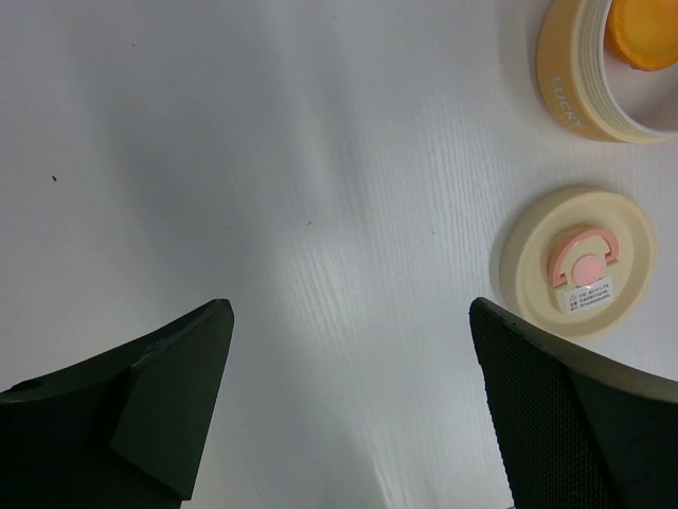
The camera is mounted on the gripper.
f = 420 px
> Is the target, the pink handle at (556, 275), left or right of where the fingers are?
right
